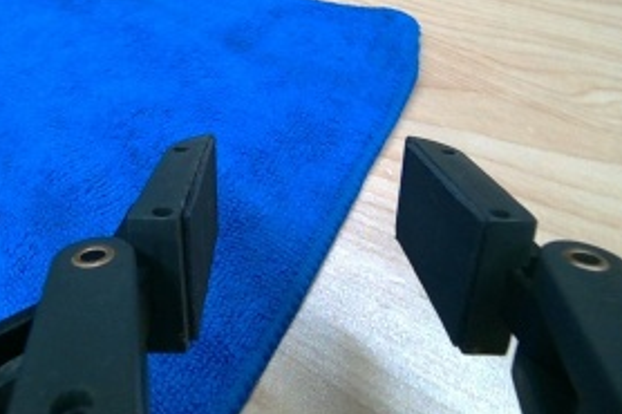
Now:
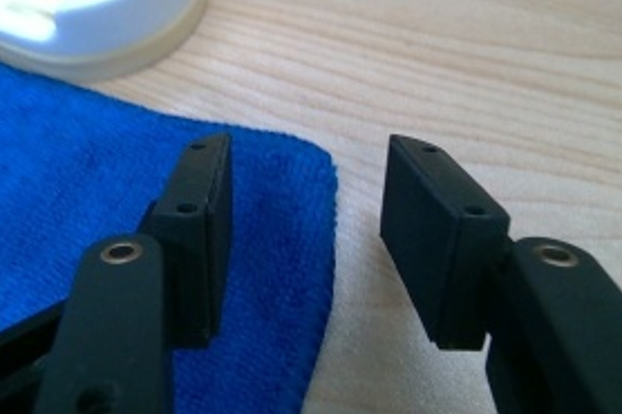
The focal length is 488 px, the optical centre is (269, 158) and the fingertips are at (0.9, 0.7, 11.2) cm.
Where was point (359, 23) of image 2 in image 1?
out of view
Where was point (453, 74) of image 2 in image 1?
[492, 1]
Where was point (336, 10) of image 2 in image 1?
out of view
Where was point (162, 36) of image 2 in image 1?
out of view
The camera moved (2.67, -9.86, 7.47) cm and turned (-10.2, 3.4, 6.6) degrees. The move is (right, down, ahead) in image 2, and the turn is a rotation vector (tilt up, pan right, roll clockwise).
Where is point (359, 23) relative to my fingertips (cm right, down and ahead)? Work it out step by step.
In image 1: out of view, so can't triangulate
Estimated depth ≈ 14.8 cm
Right of the camera = (x - centre x) · depth / focal length = (359 - 269) · 14.8 / 488 = 2.7 cm
Down from the camera = (y - centre y) · depth / focal length = (23 - 158) · 14.8 / 488 = -4.1 cm
From the fingertips = (right, down, depth) - fingertips = (2.7, -4.1, 14.8) - (0.9, 0.7, 11.2) = (1.8, -4.8, 3.6) cm
Would closing now pinch that exact spot? no
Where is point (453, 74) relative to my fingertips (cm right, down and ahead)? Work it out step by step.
In image 1: (492, 1)
Lens distortion: small
Corrected for the turn = (492, 1) rotated by (10.2, -3.4, -6.6) degrees = (449, -122)
Disparity in y = -122 - 74 = -196 px
Pixels from centre = -122 - 158 = -280 px
Depth = (focal length · move down - pixels from centre · move ahead) / disparity = (488 · (-9.86) - (-280) · 7.47) / (-196) = (-4811.68 - (-2091.6)) / (-196) = -2720.08 / (-196) = 13.9 cm
Right of the camera = (x - centre x) · depth / focal length = (453 - 269) · 13.9 / 488 = 5.2 cm
Down from the camera = (y - centre y) · depth / focal length = (74 - 158) · 13.9 / 488 = -2.4 cm
From the fingertips = (right, down, depth) - fingertips = (5.2, -2.4, 13.9) - (0.9, 0.7, 11.2) = (4.3, -3.1, 2.7) cm
Would closing now pinch that exact spot? no
